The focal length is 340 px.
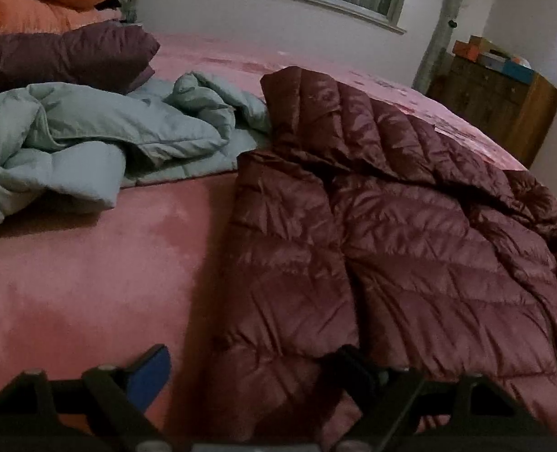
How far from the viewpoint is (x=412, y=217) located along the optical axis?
29.2 cm

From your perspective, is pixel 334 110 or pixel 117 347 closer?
pixel 117 347

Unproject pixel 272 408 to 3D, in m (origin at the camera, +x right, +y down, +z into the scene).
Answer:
(-0.002, 0.079, 0.131)

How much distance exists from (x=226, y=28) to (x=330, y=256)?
8.254 feet

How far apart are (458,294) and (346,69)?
135.8 centimetres

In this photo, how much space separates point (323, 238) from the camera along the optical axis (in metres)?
0.239

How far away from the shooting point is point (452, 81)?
2.170m

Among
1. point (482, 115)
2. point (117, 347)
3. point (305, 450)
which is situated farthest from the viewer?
point (482, 115)

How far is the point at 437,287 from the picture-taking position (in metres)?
0.225

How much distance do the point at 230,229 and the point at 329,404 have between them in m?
0.137

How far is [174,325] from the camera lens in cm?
16.9

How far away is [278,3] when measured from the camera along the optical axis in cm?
212.7

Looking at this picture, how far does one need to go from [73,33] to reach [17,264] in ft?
0.782

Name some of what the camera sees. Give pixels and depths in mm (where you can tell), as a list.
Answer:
- dark purple jacket (11, 62): 220 mm
- wooden dresser (502, 98): 1647 mm
- crumpled light blue jacket (44, 153)

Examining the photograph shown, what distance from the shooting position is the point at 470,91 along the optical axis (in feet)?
6.424

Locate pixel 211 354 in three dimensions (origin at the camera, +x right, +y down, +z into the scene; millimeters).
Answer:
(-33, 62, 154)

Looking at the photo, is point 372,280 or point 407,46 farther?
point 407,46

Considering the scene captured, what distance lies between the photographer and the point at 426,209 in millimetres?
306
